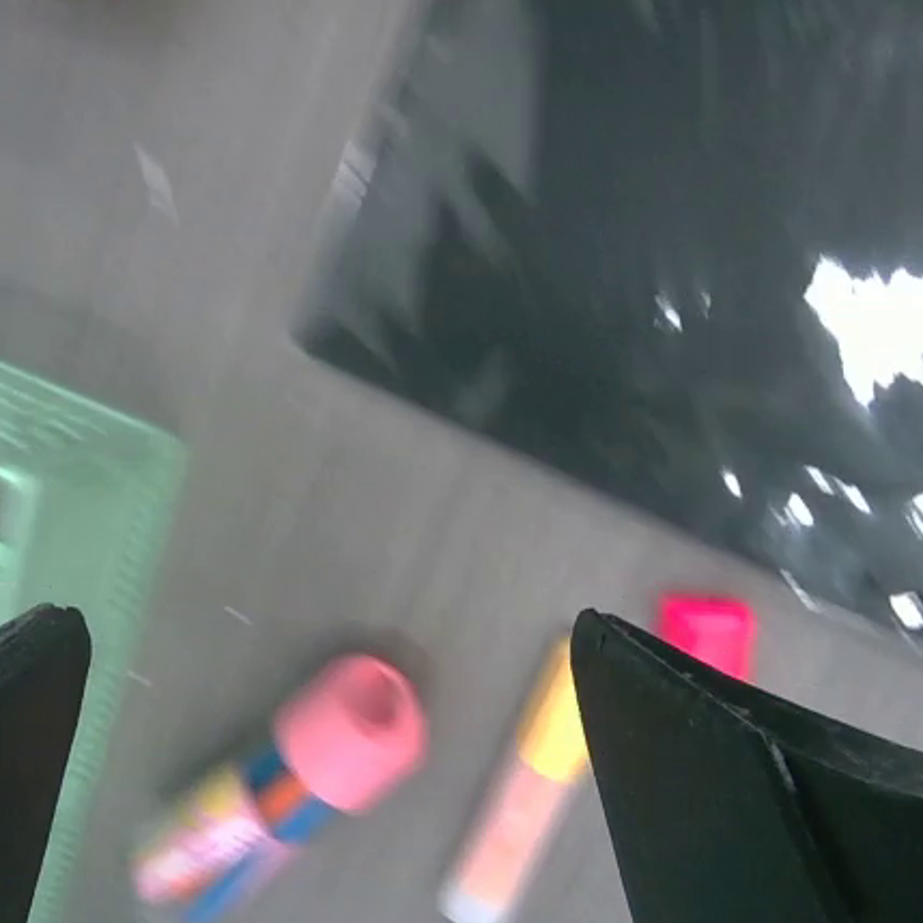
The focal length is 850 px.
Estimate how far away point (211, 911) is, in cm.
31.2
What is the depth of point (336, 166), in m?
0.278
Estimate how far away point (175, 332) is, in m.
0.309
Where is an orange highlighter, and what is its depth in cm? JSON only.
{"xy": [523, 807], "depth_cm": 28.9}
